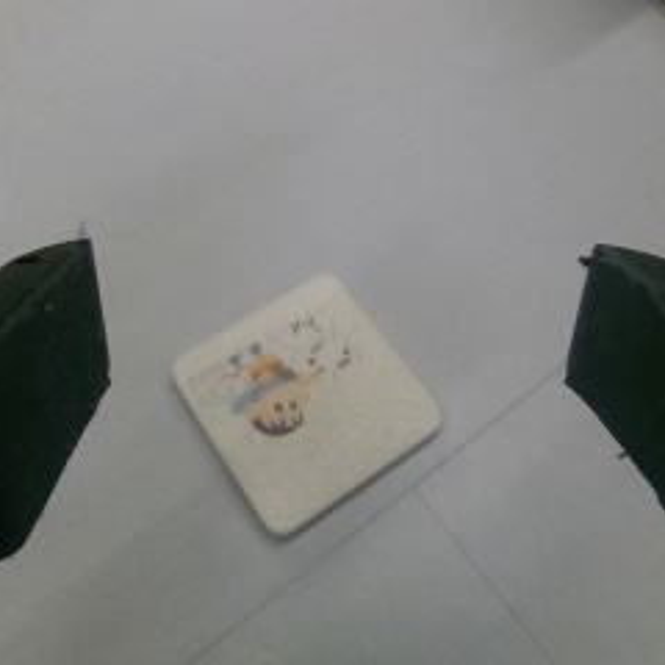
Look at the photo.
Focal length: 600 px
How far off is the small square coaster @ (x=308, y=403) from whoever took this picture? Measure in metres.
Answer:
0.163 metres
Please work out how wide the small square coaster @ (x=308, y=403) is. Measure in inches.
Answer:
2.2 inches
